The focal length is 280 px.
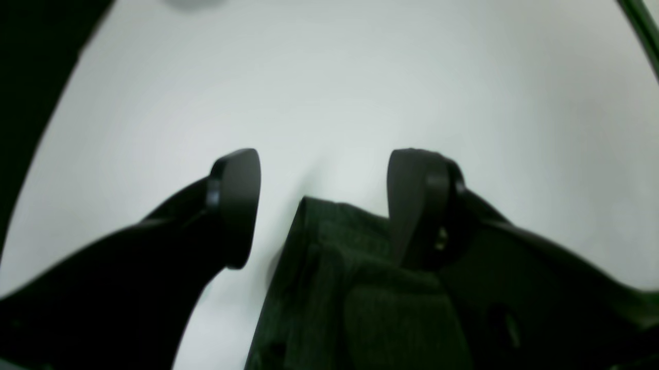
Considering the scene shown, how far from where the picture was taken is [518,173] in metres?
0.231

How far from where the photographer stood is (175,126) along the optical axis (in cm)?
20.0

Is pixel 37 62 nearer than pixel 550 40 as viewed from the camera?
Yes

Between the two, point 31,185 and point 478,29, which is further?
point 478,29

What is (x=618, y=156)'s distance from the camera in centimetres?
25.3

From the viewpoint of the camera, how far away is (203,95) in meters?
0.210

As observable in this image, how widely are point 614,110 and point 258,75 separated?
339mm

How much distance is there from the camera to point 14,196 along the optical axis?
0.172 m

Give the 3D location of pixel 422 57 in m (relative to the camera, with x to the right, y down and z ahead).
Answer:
(0.079, -0.118, 0.252)

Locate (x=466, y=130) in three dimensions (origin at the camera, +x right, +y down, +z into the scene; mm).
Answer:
(111, -48, 236)

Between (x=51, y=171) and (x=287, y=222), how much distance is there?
157 mm

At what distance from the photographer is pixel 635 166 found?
9.97 inches

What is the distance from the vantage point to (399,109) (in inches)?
9.14

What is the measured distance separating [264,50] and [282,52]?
14 mm

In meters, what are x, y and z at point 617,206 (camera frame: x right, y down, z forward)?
(0.244, 0.016, 0.237)

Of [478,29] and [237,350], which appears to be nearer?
[237,350]

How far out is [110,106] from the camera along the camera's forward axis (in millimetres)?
197

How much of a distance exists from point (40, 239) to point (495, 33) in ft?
1.311

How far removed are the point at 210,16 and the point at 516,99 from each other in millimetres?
276

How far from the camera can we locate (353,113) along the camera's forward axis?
22.5 centimetres

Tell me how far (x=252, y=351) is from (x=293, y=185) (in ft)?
0.349
